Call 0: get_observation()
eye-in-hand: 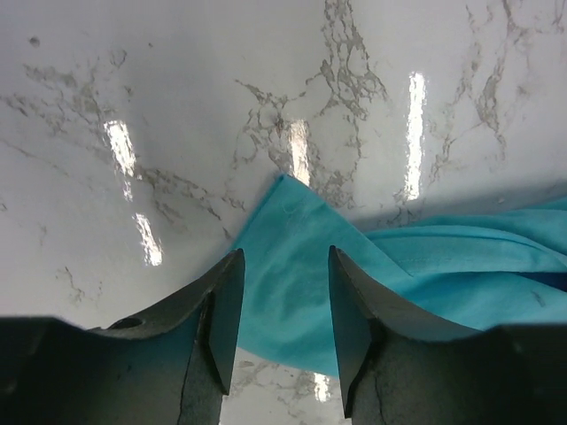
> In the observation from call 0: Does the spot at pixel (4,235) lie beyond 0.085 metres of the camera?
yes
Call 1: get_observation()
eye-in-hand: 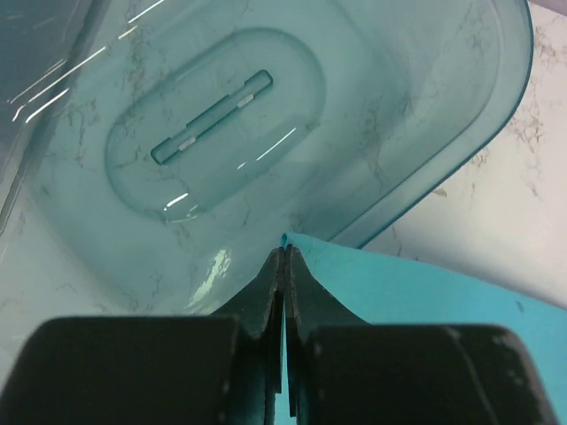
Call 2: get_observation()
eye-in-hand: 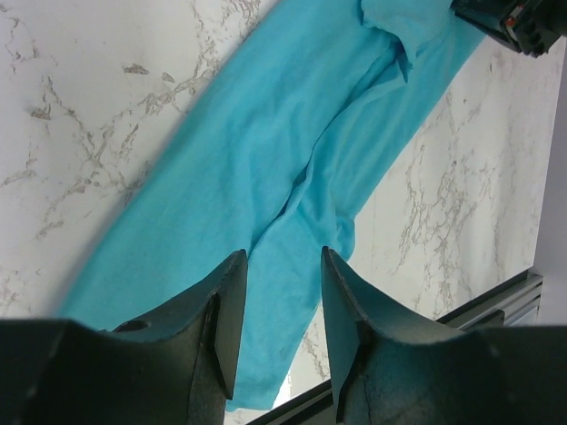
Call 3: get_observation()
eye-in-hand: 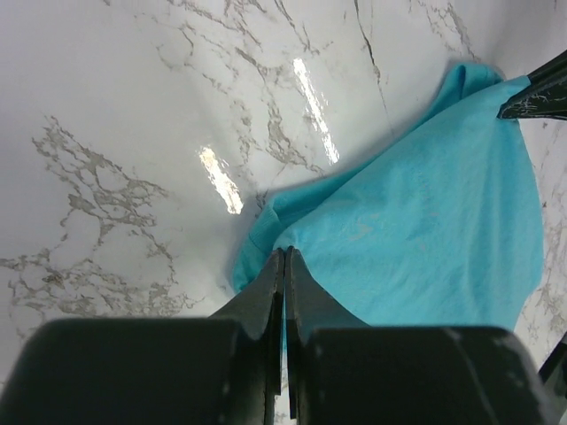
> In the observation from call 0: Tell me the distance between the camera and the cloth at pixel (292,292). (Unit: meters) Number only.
0.173
